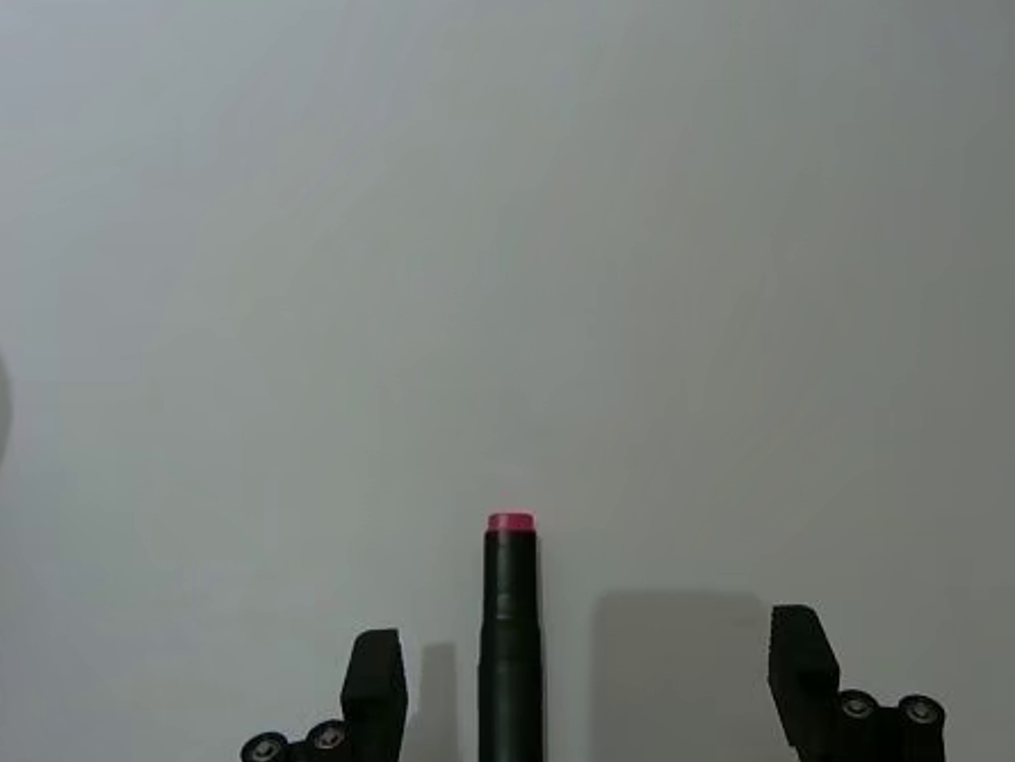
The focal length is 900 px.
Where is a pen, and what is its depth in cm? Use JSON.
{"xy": [507, 667], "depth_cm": 22.0}
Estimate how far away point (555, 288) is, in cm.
27.8
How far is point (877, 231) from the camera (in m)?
0.298
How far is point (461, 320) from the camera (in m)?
0.271
